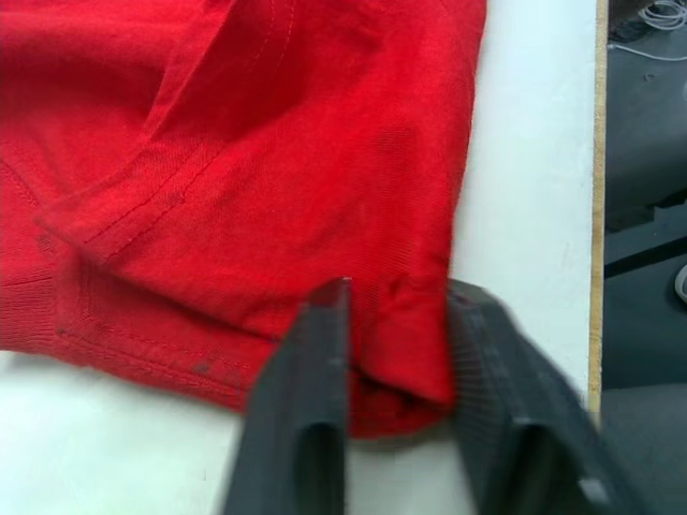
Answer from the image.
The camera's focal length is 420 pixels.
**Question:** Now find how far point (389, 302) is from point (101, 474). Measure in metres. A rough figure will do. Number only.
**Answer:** 0.08

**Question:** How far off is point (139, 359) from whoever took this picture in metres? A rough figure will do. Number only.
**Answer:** 0.09

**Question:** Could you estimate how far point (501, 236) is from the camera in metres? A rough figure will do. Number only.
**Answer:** 0.11

